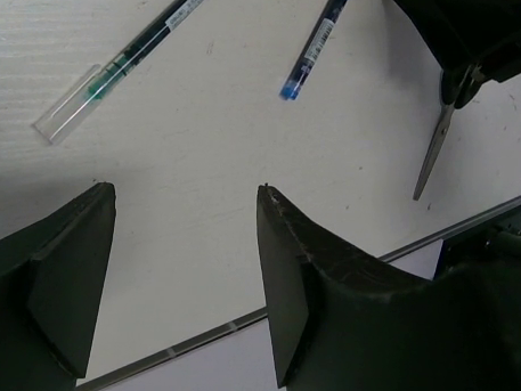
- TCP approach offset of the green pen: 11 cm
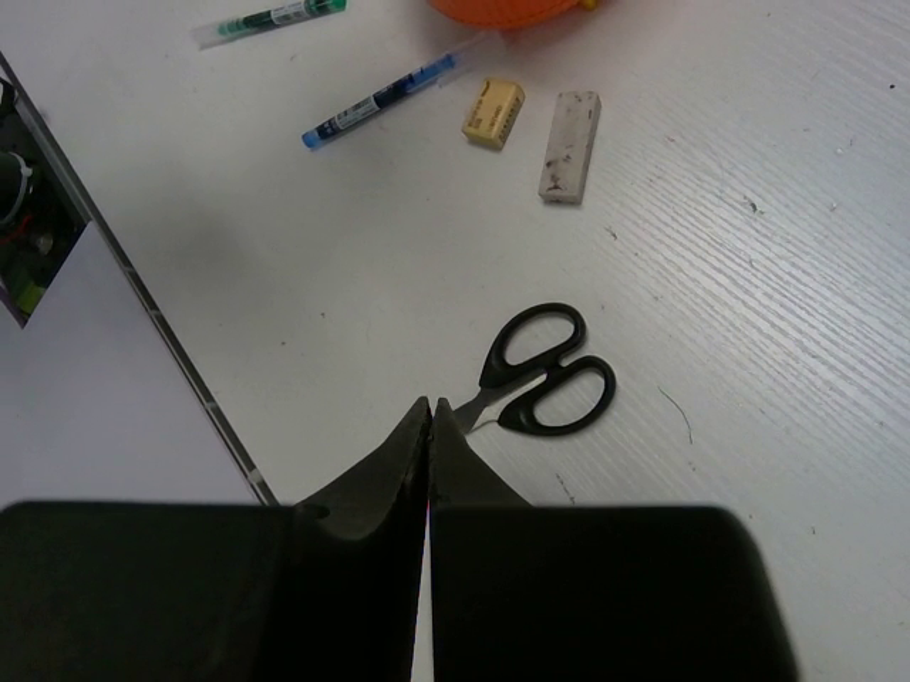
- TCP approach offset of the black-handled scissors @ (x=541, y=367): 8 cm
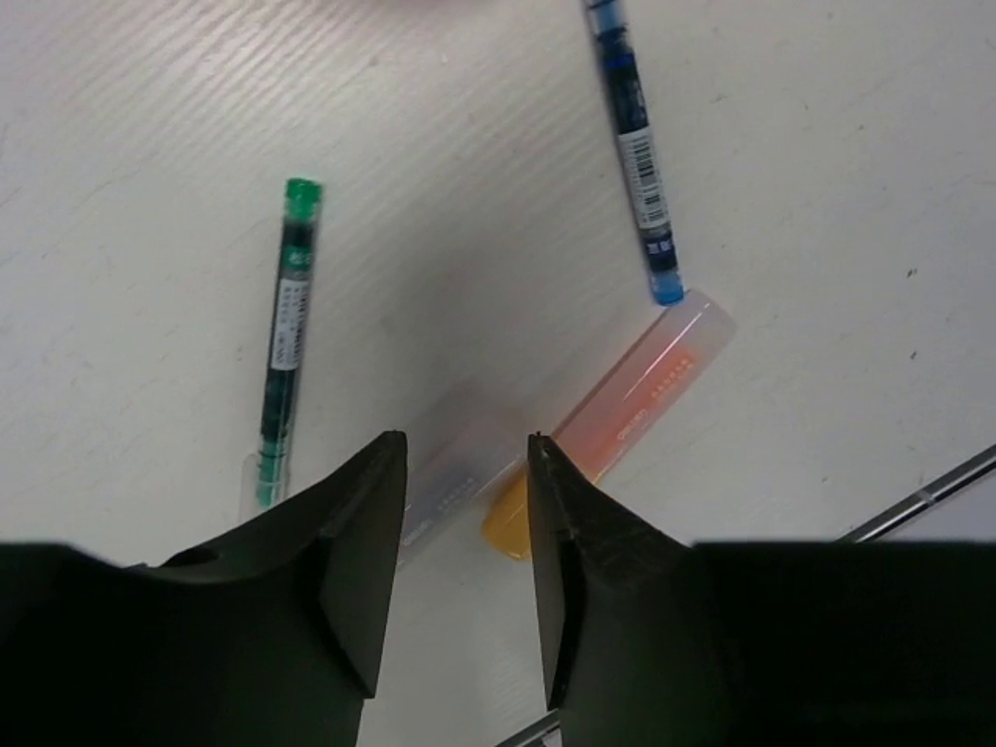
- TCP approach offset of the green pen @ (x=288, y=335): 5 cm
